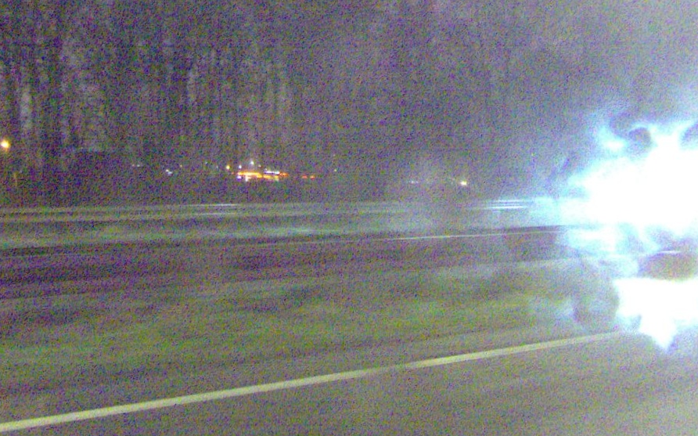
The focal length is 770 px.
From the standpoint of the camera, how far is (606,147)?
36.4 m

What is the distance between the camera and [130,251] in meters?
5.94

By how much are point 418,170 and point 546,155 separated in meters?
6.59

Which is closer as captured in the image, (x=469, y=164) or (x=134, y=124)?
(x=134, y=124)

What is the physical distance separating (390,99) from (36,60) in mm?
17389

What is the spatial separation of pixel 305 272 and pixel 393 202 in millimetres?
13309

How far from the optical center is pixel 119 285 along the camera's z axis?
19.7ft

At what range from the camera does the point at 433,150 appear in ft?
85.9

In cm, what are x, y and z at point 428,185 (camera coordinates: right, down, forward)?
(253, -103, 2543)

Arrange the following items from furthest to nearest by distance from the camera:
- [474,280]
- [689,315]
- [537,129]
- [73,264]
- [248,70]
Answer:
[537,129] > [248,70] > [474,280] > [689,315] > [73,264]

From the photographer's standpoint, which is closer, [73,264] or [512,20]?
[73,264]

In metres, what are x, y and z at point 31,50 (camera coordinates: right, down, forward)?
(-14.98, -7.56, 34.68)

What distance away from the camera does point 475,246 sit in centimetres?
820

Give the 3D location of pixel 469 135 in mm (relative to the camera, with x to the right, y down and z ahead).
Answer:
(4235, -2859, 27742)

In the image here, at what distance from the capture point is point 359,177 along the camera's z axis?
24.8m

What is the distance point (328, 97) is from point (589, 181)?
1172 centimetres

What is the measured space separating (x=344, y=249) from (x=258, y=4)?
20.3 m

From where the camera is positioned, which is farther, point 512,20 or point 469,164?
point 512,20

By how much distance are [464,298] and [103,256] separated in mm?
3629

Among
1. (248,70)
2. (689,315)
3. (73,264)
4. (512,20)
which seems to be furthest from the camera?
(512,20)

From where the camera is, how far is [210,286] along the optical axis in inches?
302

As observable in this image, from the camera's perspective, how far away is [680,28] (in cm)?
4136

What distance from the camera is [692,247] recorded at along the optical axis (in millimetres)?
11639
